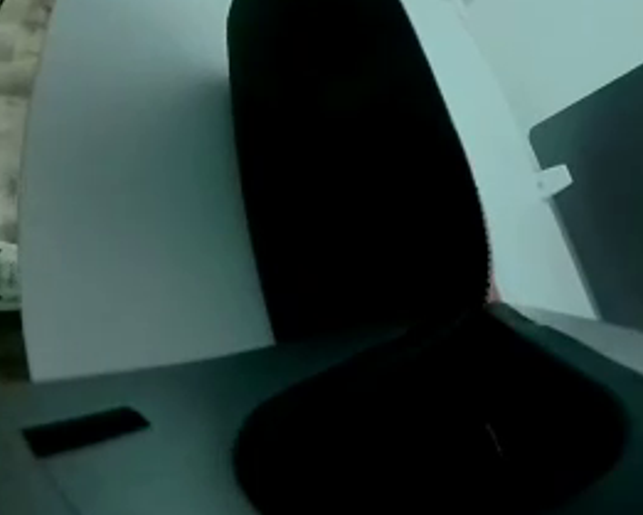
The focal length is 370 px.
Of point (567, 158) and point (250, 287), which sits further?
point (567, 158)

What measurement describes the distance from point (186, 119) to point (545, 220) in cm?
47.8

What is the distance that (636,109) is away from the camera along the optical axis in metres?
0.343

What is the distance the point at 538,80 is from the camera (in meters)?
0.552

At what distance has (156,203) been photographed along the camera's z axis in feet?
0.757

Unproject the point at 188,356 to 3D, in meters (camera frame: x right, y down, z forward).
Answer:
(-0.073, 0.055, 0.226)

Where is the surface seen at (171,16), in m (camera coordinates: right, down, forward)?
(-0.125, -0.163, 0.252)

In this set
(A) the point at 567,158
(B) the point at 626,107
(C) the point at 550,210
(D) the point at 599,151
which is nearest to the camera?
(B) the point at 626,107

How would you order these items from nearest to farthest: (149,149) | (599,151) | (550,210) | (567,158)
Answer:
(149,149) → (599,151) → (567,158) → (550,210)

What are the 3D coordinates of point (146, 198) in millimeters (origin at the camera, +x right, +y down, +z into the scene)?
(-102, -29, 228)

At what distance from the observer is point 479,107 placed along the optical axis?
469 mm

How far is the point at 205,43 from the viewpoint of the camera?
26.5 centimetres

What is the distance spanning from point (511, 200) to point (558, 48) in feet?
1.153

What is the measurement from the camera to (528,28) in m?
0.536

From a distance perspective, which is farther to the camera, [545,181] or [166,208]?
[545,181]

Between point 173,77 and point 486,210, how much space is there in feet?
1.122

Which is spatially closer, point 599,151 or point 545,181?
point 599,151

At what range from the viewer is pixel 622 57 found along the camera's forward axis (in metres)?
0.414

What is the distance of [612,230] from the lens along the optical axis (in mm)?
418

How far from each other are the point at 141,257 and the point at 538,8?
728mm

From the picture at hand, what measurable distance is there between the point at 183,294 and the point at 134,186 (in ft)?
0.216

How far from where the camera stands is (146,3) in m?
0.242

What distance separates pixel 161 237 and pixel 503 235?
1.162 feet
